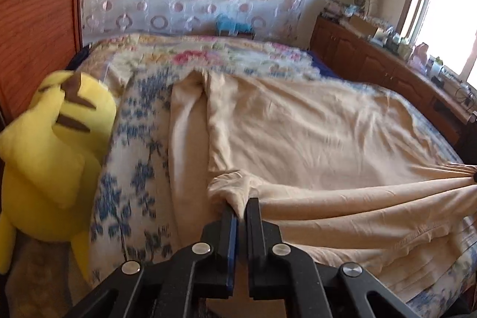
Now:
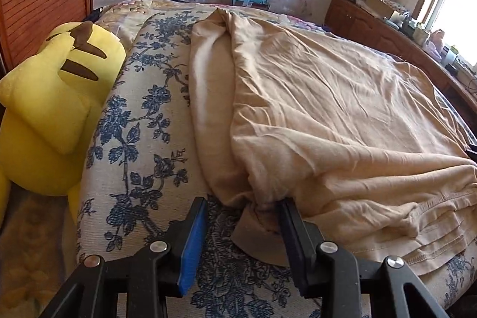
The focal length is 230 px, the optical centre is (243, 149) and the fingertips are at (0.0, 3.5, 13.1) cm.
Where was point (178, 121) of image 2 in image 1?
[161, 200]
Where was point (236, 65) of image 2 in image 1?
[209, 138]
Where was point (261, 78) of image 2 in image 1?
[232, 152]
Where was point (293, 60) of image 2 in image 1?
[264, 122]
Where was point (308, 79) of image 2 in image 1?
[276, 144]
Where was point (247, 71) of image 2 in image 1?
[219, 147]
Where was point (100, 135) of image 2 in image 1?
[98, 212]
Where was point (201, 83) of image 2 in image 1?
[178, 161]
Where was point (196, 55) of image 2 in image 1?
[174, 128]
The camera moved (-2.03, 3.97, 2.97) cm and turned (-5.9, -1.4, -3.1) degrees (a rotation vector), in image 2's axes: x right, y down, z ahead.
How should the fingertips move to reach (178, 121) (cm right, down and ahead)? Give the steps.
In image 1: (161, 200)
Lens distortion: too large to triangulate
Estimated depth ~ 16.1 cm
Right of the camera ~ -4.8 cm
Down from the camera ~ -2.0 cm
Offset = (right, down, depth) - fingertips = (-4.8, -2.0, 16.1) - (0.0, 3.5, 13.1) = (-4.8, -5.5, 3.0) cm
Between the fingers? no
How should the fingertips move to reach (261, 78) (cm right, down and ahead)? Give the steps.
In image 1: (232, 152)
Lens distortion: small
Without the rotation = (232, 152) rotated by (5.9, 1.4, 3.1) degrees = (238, 128)
Shift in y = 128 - 78 = 50 px
Pixels from centre = 128 - 149 = -21 px
Depth = (focal length * move down - pixels from centre * move ahead) / shift = (230 * 3.97 - (-21) * 2.97) / 50 = (913.1 - (-62.37)) / 50 = 975.47 / 50 = 19.5 cm
Right of the camera ~ 1.6 cm
Down from the camera ~ -6.2 cm
Offset = (right, down, depth) - fingertips = (1.6, -6.2, 19.5) - (0.0, 3.5, 13.1) = (1.6, -9.7, 6.4) cm
Between the fingers? no
